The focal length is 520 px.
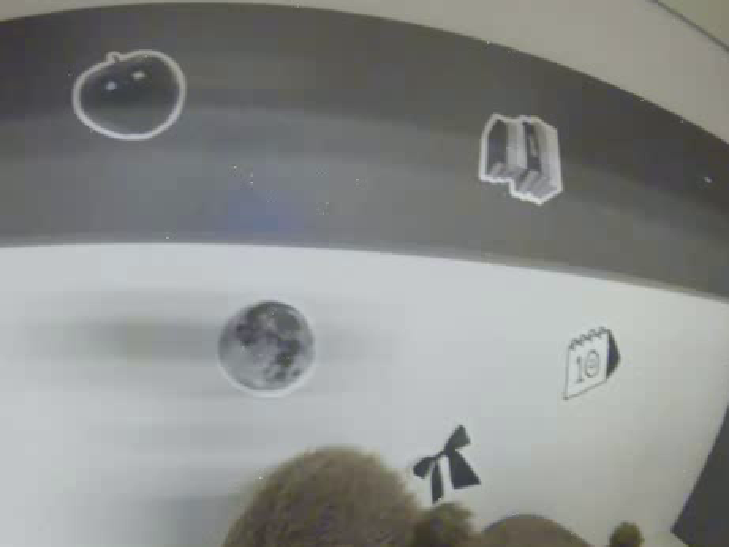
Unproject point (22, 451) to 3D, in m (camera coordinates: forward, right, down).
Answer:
(0.172, -0.150, 0.085)

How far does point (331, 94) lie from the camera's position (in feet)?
0.636

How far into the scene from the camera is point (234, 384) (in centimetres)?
19.8

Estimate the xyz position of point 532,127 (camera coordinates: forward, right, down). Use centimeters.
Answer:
(22.2, 8.2, -8.1)

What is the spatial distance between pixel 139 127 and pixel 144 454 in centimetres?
15.7

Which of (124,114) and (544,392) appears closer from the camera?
(124,114)

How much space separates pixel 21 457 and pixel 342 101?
224 mm

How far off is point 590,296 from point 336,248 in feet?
0.452

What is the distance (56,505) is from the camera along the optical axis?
177 millimetres

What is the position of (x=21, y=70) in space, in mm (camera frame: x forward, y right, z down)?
(156, -126, -105)

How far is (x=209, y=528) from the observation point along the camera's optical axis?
0.201m

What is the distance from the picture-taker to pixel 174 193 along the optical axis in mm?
181

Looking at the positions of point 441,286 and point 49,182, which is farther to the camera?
point 441,286

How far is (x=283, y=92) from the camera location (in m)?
0.188

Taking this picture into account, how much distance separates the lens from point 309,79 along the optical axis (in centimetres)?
19.1

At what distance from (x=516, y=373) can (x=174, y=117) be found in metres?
0.198

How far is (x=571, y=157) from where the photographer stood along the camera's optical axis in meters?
0.230

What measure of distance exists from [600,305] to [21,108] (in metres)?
0.285

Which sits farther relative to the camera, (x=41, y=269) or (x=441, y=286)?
(x=441, y=286)

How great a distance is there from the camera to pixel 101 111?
16.9cm

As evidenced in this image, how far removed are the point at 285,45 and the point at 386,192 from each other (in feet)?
0.262
